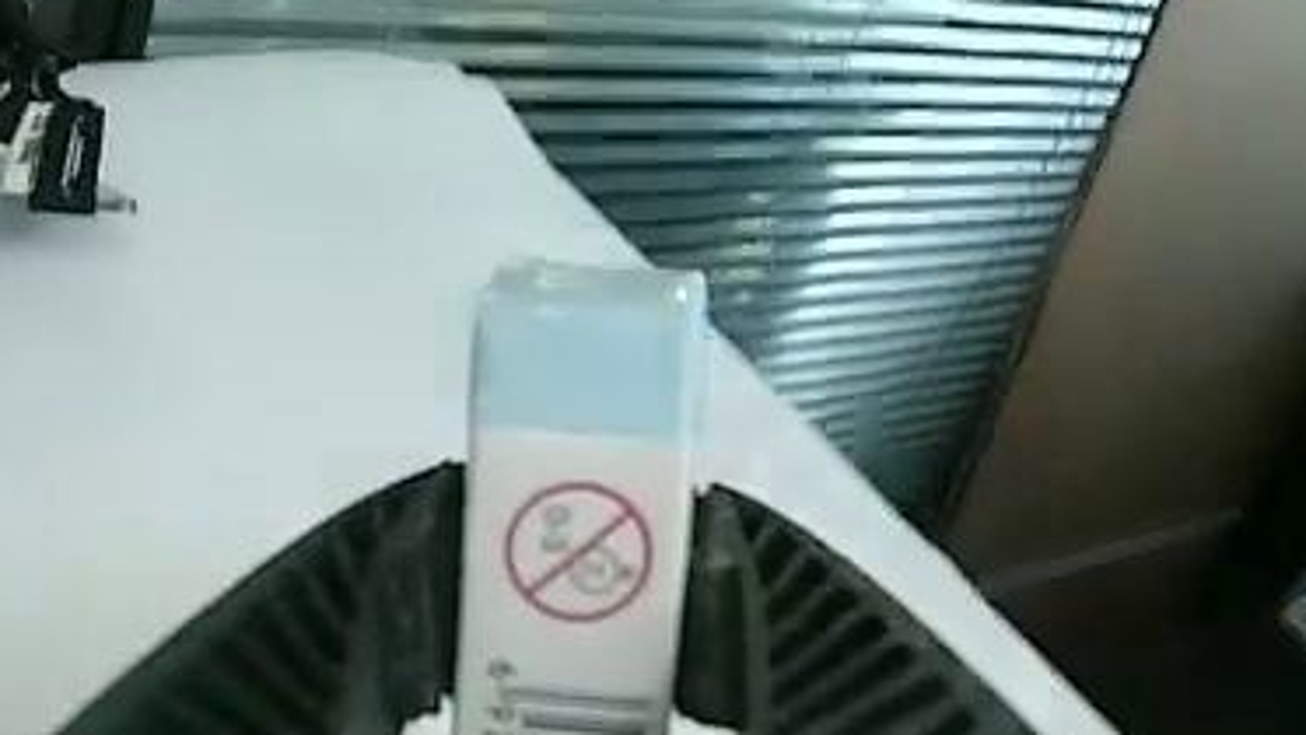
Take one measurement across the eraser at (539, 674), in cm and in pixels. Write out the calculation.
Actual span ≈ 1.8 cm
Edge pixels: (456, 666), (672, 688)
Span in the image = √((672 - 456)² + (688 - 666)²) = 217 px
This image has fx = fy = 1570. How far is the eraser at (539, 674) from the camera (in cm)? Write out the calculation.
Distance = focal length × actual span / span in the image = 1570 × 1.8 / 217 = 13.0 cm
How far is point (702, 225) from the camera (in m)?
1.037
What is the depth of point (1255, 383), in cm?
144.4
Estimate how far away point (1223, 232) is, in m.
1.281
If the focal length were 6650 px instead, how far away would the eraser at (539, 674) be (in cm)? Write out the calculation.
Distance = focal length × actual span / span in the image = 6650 × 1.8 / 217 = 55.2 cm
